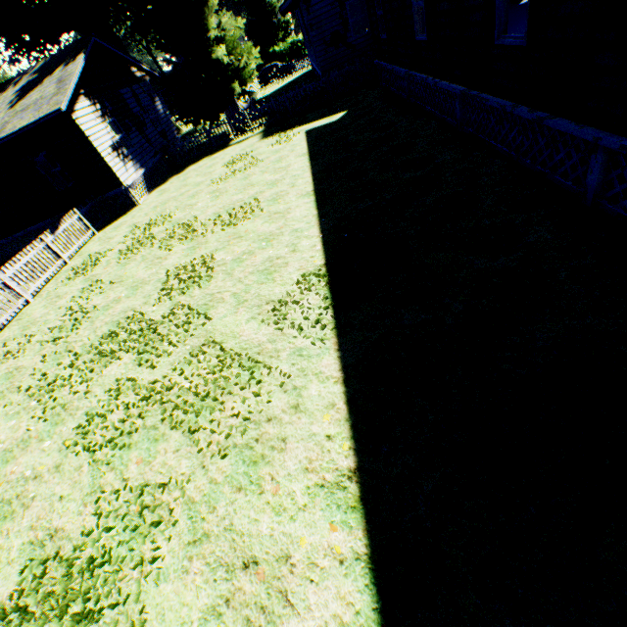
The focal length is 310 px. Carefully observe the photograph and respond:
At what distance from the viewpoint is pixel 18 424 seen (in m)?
6.09

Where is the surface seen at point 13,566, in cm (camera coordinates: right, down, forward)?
(-378, 319, 395)

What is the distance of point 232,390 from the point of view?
15.6 feet

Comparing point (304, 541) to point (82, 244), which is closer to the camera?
point (304, 541)

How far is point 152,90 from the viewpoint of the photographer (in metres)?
20.8

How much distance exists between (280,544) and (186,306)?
5302 millimetres

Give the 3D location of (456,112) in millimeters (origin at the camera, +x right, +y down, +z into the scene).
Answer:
(3936, -5559, 8656)

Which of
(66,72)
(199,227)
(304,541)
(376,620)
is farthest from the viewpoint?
(66,72)

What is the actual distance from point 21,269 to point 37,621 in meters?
11.8

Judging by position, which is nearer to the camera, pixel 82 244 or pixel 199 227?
pixel 199 227

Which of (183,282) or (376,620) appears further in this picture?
(183,282)

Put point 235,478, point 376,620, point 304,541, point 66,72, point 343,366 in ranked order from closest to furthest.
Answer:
point 376,620
point 304,541
point 235,478
point 343,366
point 66,72

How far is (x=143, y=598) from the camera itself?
3.18 metres

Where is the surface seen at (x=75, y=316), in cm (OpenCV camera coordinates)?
(-667, 10, 880)

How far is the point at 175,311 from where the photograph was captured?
7074 millimetres

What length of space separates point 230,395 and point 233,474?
1198mm

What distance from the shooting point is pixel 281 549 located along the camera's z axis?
3059 millimetres

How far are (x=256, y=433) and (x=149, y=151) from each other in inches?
787

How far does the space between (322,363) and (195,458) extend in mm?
2101

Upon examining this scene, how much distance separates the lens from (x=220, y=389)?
4.84m

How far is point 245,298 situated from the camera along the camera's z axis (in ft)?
21.1

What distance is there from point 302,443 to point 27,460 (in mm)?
4964

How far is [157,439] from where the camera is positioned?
4.60 metres
